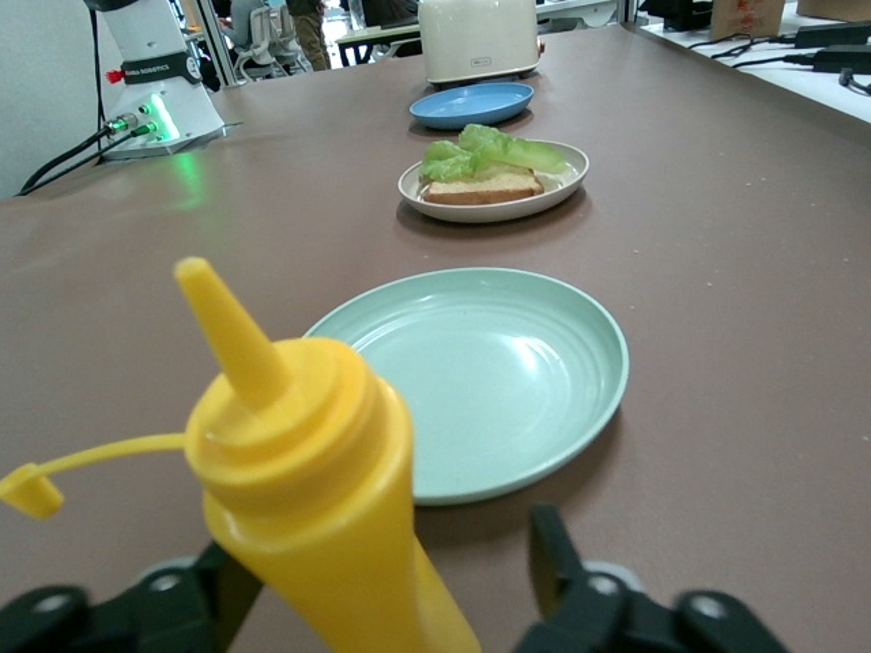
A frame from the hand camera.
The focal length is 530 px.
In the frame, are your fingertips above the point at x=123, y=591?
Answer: yes
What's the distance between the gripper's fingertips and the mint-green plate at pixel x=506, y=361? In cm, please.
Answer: 17.2 centimetres
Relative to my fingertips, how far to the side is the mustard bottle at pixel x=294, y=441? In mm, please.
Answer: left: 13 millimetres
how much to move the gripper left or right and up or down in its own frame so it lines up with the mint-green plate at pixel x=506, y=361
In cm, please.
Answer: right: 5.4 centimetres; up: 2.1 centimetres
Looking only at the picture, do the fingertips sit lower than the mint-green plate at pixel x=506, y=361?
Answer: yes
